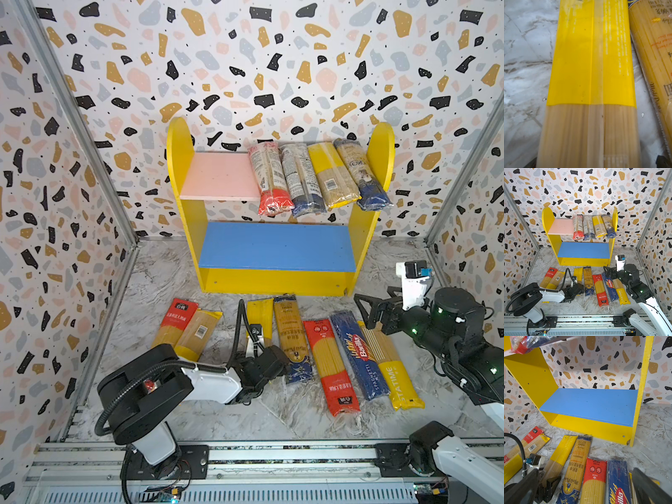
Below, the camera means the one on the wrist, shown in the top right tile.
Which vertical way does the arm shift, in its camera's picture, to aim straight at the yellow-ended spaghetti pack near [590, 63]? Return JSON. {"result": "up"}
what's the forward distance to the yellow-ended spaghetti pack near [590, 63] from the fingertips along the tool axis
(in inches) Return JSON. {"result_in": 1.6}
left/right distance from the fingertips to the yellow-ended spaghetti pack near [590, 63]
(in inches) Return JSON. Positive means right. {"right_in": -0.3}
